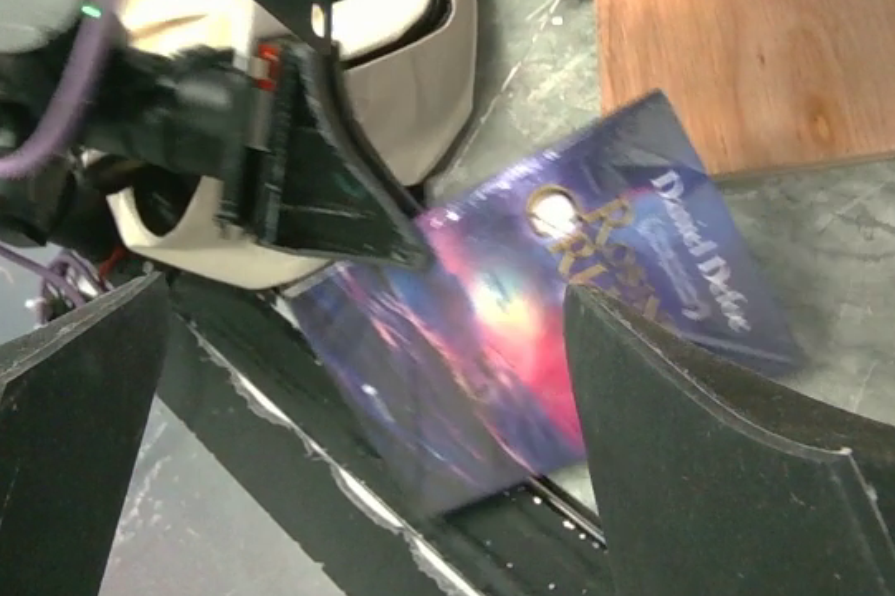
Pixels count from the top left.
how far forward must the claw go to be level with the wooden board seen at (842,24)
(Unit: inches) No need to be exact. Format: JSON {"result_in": 10}
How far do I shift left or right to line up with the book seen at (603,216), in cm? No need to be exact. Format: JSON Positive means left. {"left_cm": -10}
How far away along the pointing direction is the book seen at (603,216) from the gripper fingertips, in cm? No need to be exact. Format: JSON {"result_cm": 13}
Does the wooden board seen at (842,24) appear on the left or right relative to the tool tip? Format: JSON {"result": "right"}
